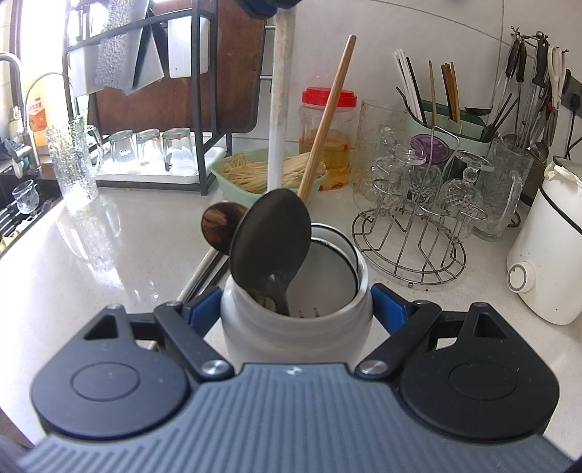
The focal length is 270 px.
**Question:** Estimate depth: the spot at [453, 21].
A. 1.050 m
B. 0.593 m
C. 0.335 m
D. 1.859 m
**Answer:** C. 0.335 m

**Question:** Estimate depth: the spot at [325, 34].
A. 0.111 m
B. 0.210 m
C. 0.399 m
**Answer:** C. 0.399 m

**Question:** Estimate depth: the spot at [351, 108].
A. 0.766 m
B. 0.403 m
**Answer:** B. 0.403 m

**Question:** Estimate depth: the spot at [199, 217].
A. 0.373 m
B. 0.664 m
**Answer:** A. 0.373 m

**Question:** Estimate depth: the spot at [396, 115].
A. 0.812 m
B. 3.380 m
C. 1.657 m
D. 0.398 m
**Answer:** D. 0.398 m

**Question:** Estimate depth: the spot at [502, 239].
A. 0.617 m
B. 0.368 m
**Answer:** B. 0.368 m

